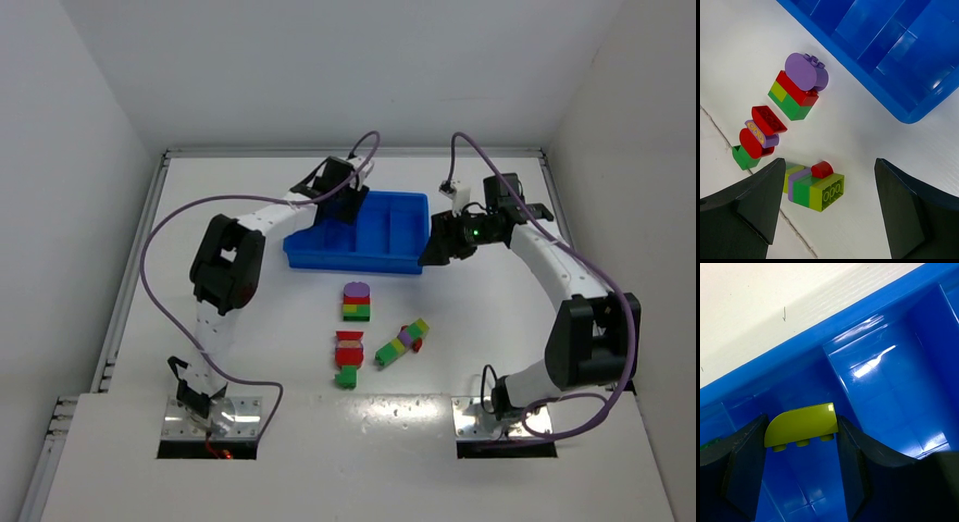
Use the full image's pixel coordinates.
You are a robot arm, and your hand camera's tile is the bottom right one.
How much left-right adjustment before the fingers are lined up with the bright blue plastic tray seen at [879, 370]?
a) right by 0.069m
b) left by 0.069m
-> a) right by 0.069m
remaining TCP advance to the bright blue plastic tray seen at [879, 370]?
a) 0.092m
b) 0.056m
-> b) 0.056m
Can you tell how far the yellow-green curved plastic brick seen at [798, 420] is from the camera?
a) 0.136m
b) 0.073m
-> a) 0.136m
